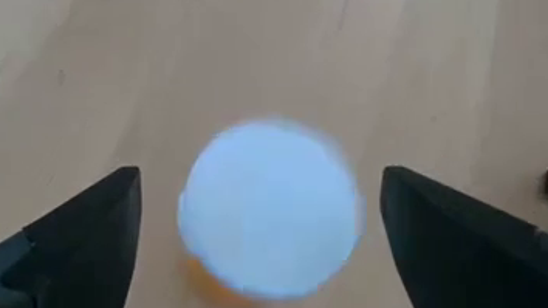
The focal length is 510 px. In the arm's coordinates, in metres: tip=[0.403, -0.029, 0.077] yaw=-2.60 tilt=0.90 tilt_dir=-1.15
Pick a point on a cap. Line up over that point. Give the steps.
Cap: at (270, 206)
Spot straight below the gripper: (251, 222)
Offset right in the image: about 0.005 m
Offset up in the image: about 0.004 m
Image right, in the arm's axes = (cos(yaw), sin(yaw)) = (cos(-2.60), sin(-2.60)) = (-0.857, -0.516)
Image up, in the arm's axes = (-sin(yaw), cos(yaw)) = (0.516, -0.857)
Move = offset right * image right + offset up * image up = 0.005 * (-0.857, -0.516) + 0.004 * (0.516, -0.857) = (-0.002, -0.006) m
Target = tip + move = (0.403, -0.029) + (-0.002, -0.006) = (0.401, -0.035) m
Distance to move = sqrt((-0.002)^2 + (-0.006)^2) = 0.006 m
Lined up to begin with (within 0.02 m)? 0.006 < 0.02, so yes
